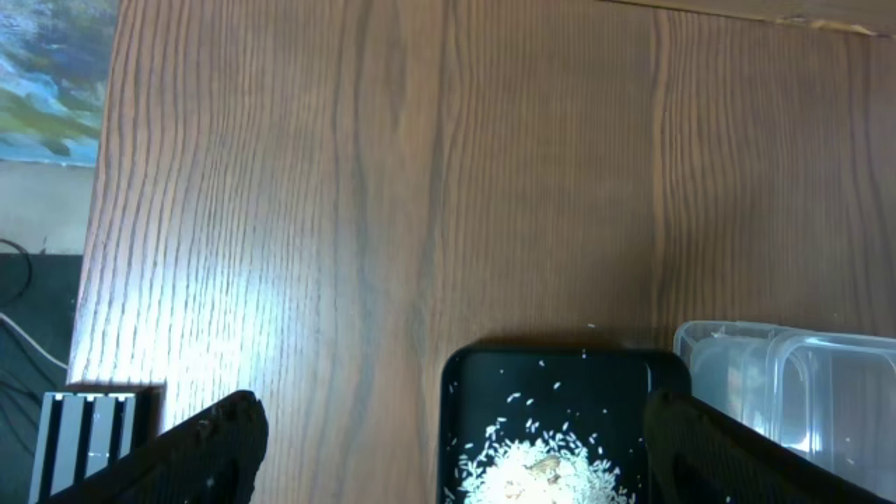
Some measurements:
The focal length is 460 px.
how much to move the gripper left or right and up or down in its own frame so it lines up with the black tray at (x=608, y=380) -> 128 millimeters to the right, 183 millimeters down
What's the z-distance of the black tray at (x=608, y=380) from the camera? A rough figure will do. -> 369 millimeters
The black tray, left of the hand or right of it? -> Right
